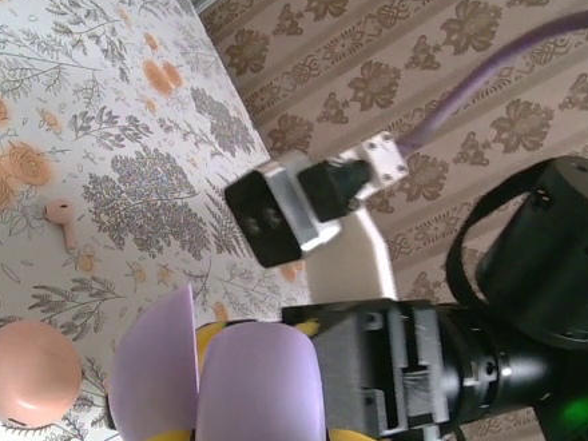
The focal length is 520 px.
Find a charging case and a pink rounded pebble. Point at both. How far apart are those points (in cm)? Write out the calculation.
Charging case: pixel (257, 438), depth ~ 7.3 cm
Pink rounded pebble: pixel (30, 373), depth ~ 23.0 cm
Difference across the image ~ 10.0 cm
Depth difference = 23.0 - 7.3 = 15.7 cm
Straight-line distance = sqrt(difference across the image**2 + depth difference**2) = sqrt(10.0**2 + 15.7**2) = 18.6 cm
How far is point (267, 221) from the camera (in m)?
0.217
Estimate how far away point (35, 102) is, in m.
0.343
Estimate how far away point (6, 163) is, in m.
0.300
